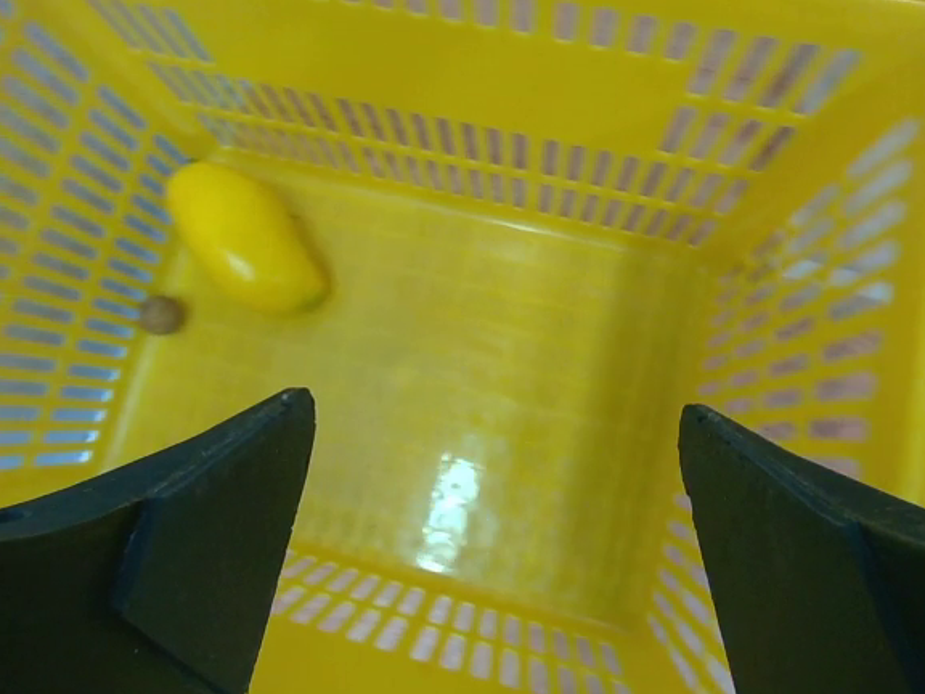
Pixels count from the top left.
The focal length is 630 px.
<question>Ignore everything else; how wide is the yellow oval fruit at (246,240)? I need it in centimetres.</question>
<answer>6.6</answer>
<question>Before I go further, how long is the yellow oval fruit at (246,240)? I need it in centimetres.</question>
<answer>11.8</answer>
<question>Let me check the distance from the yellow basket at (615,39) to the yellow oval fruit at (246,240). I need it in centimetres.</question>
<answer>25.9</answer>
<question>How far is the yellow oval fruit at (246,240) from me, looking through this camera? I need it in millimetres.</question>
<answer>397</answer>
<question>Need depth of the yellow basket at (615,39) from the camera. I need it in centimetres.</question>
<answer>25.4</answer>
